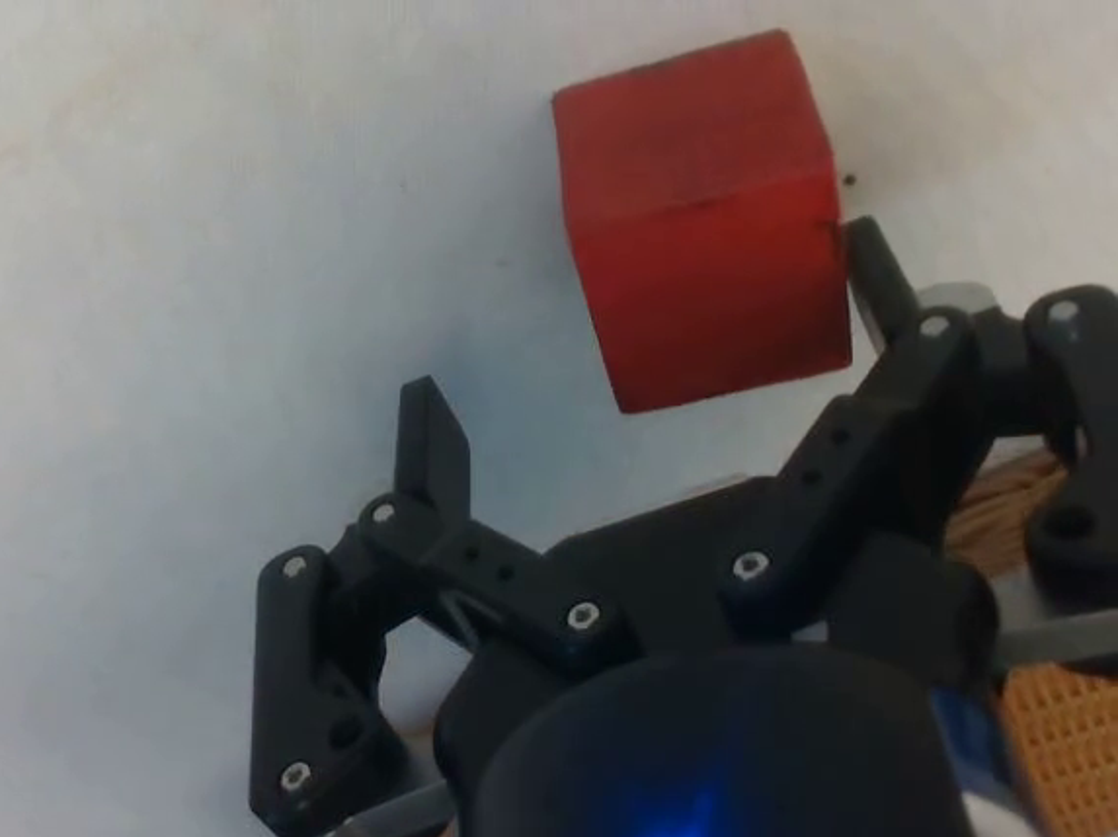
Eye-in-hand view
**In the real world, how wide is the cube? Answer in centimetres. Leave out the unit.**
4.4

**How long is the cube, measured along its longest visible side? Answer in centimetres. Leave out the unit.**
6.7

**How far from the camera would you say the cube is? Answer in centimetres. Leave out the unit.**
19.9

